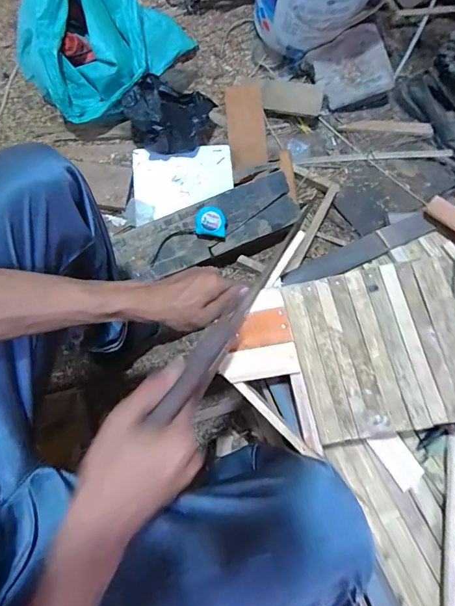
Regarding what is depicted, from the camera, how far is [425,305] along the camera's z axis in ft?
1.34

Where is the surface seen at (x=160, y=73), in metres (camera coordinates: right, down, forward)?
(-0.169, -0.580, 0.843)

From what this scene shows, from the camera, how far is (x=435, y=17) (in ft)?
3.00

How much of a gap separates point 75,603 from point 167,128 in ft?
2.31

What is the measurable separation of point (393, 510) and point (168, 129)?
68.8 cm

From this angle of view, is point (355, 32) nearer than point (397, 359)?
No

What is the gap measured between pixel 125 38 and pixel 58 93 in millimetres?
215

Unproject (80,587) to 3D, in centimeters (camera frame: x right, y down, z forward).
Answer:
(-9.6, 17.4, 28.5)

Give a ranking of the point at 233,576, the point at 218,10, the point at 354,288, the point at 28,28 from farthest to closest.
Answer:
the point at 218,10
the point at 28,28
the point at 354,288
the point at 233,576

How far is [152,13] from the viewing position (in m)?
0.89

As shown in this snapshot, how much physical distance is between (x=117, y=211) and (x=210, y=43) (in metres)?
0.54

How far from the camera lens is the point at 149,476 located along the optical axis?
298 millimetres

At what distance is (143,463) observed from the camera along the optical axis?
0.30 metres

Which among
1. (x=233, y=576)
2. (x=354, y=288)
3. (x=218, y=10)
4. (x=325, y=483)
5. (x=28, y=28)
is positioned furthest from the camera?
(x=218, y=10)

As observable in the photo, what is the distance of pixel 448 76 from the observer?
86.0 cm

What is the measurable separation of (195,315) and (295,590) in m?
0.22

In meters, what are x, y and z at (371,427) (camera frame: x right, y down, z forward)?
(0.133, 0.107, 0.406)

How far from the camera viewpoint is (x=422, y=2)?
2.994ft

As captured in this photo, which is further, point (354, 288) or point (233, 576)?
point (354, 288)

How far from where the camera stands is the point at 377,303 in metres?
0.42

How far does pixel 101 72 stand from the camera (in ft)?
2.40

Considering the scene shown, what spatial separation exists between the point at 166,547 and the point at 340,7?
0.94 m

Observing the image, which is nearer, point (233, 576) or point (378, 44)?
point (233, 576)
